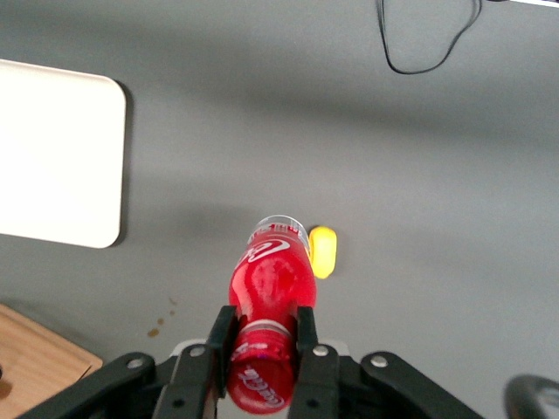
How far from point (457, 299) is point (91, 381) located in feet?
1.972

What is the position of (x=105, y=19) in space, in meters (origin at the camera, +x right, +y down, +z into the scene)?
(-0.257, -0.275, 0.480)

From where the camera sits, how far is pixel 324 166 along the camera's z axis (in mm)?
524

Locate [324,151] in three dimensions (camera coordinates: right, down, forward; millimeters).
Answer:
(63, -90, 519)

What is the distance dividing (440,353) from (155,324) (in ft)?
1.665

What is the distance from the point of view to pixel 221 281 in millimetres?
567

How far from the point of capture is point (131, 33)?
1.588 feet

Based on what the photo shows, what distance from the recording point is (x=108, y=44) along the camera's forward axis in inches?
19.19

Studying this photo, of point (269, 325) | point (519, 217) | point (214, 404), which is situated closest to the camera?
point (214, 404)

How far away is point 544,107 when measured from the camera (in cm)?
50.2

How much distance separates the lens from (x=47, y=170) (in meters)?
0.528

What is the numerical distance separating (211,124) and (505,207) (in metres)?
0.482

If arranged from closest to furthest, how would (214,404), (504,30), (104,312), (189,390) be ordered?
(189,390)
(214,404)
(504,30)
(104,312)

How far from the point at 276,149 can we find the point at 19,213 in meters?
0.432

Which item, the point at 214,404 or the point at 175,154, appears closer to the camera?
the point at 214,404

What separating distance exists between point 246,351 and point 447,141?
0.498m

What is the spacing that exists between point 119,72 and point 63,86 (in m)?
0.089

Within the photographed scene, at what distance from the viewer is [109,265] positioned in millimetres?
563

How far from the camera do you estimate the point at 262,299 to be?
156 mm

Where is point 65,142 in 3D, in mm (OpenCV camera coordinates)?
(-338, -104, 518)

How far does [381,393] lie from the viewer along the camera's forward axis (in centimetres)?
9.4

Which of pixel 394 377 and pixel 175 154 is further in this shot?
pixel 175 154

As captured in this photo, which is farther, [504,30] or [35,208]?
[35,208]
